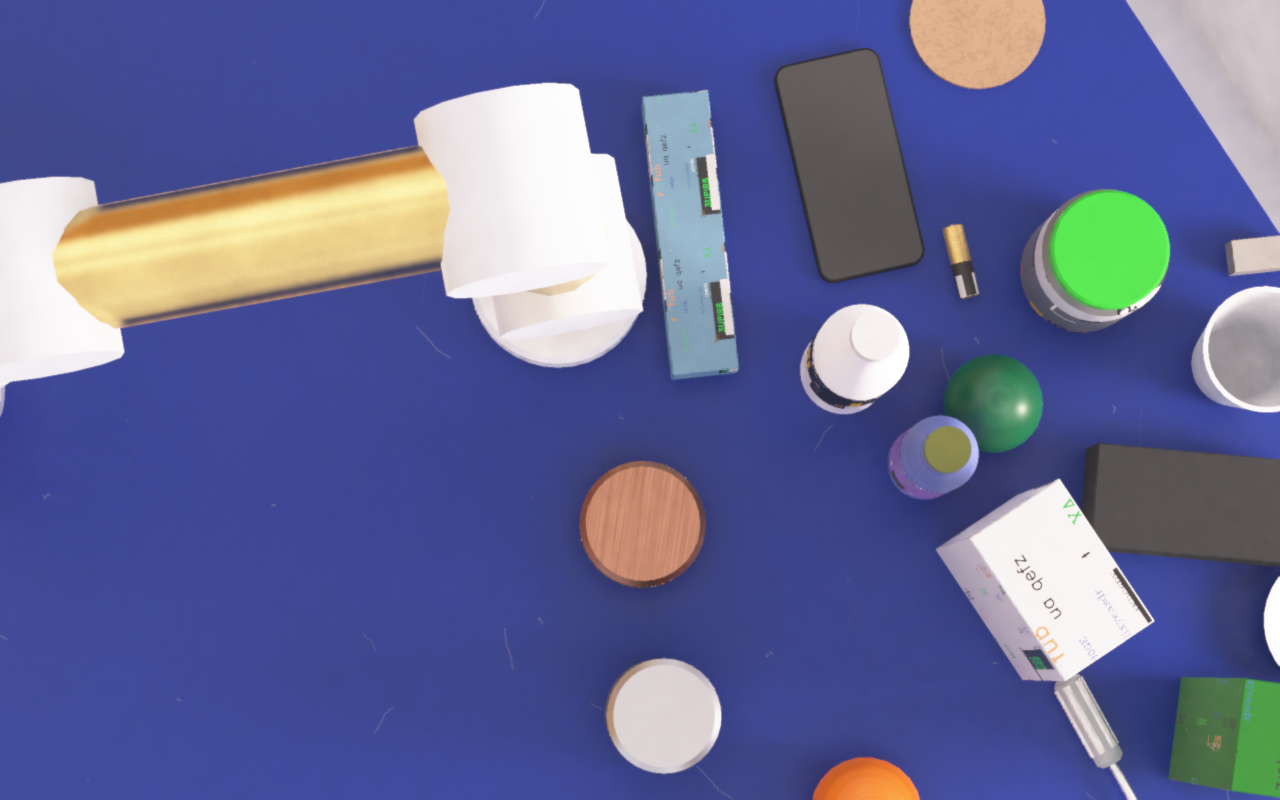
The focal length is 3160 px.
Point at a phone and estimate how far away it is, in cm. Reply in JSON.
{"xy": [849, 165], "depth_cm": 218.0}
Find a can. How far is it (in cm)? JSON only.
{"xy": [642, 524], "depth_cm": 212.9}
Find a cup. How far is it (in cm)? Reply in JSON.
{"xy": [1242, 352], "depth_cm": 217.9}
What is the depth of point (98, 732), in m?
2.14
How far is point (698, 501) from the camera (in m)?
2.13
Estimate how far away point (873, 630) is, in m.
2.16
